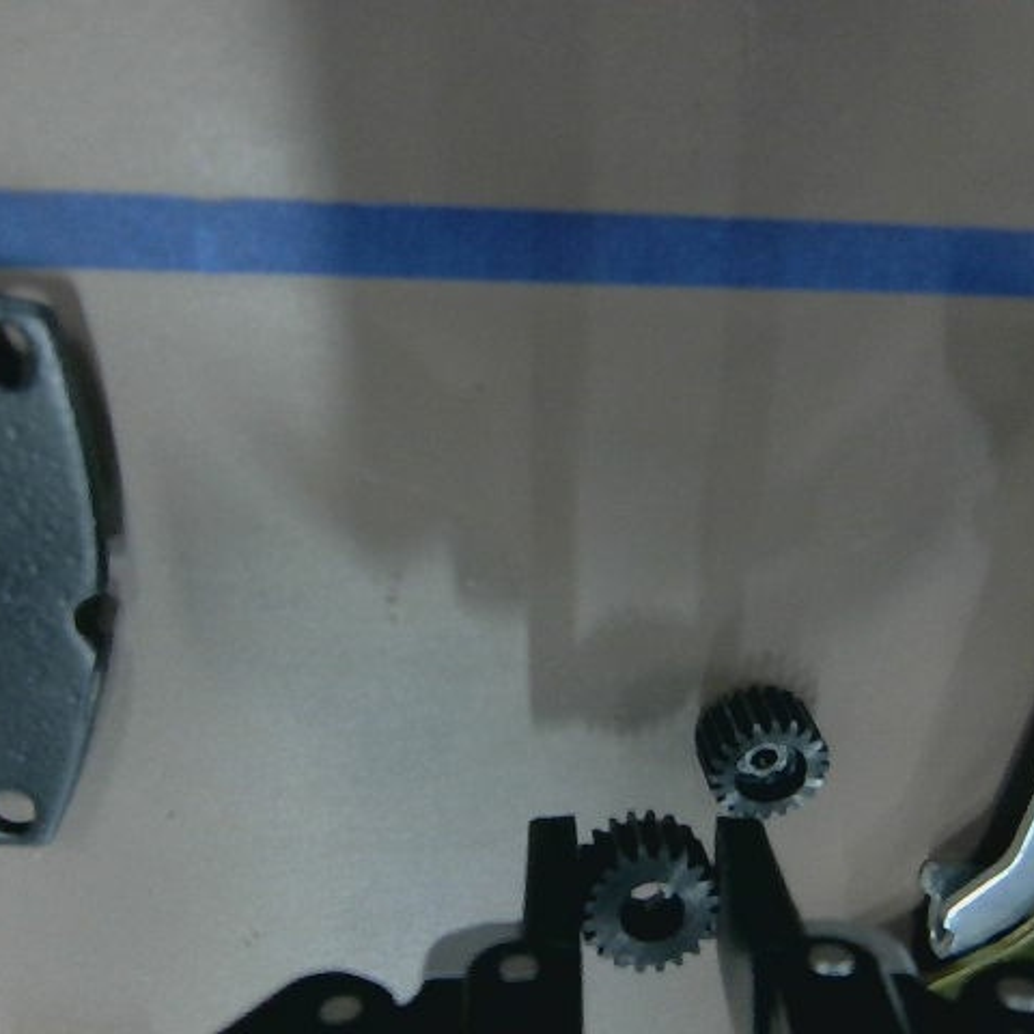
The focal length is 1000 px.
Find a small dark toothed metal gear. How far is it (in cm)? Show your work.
Position in the image: (761, 748)
Edges: (733, 692), (788, 809)
Span in the image = √((788 − 733)² + (809 − 692)²) = 129 px
Physical span ≈ 2.3 cm
Distance = focal length × physical span ÷ span in the image = 1000 × 2.3 ÷ 129 = 17.8 cm
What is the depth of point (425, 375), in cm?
14.5
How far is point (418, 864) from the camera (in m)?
0.186
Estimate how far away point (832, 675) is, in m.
0.179
